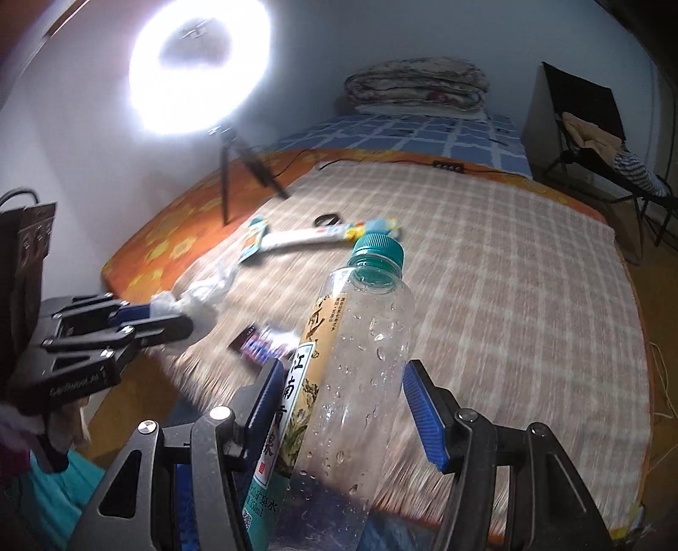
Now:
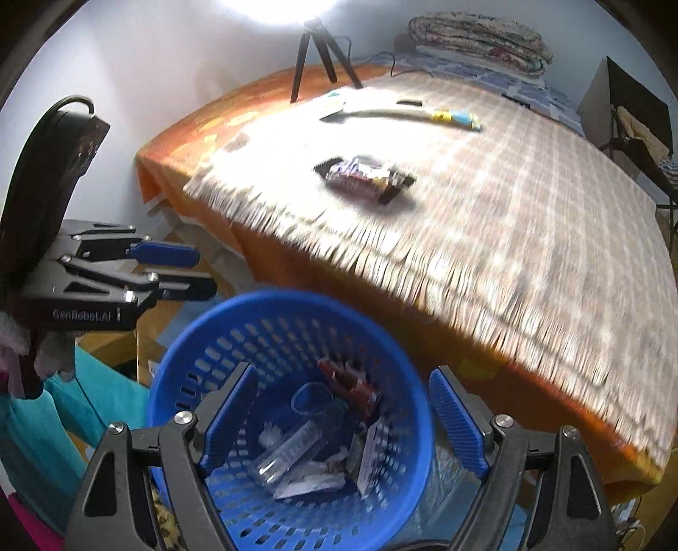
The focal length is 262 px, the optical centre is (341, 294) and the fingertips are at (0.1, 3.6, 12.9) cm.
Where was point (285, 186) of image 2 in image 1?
[212, 359]
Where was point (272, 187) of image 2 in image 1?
[203, 359]
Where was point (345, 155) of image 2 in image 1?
[258, 321]
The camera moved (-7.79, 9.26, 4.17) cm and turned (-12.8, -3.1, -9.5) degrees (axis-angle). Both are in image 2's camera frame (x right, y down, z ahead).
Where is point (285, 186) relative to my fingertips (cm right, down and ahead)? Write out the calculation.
In image 1: (212, 359)
Lens distortion: too large to triangulate
Depth by eye ~ 22.6 cm
Right of the camera ~ -5.2 cm
Down from the camera ~ -10.2 cm
Offset = (right, down, depth) - fingertips = (-5.2, -10.2, 22.6) - (0.1, 3.6, 12.9) = (-5.3, -13.8, 9.7) cm
If I closed now, would that point be between the fingertips? no
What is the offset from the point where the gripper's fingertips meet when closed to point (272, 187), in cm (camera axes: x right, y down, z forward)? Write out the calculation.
In image 1: (203, 359)
Lens distortion: too large to triangulate
Depth by eye ~ 22.8 cm
Right of the camera ~ -6.6 cm
Down from the camera ~ -10.3 cm
Offset = (right, down, depth) - fingertips = (-6.6, -10.3, 22.8) - (0.1, 3.6, 12.9) = (-6.7, -13.9, 9.9) cm
If I closed now, would that point be between the fingertips? no
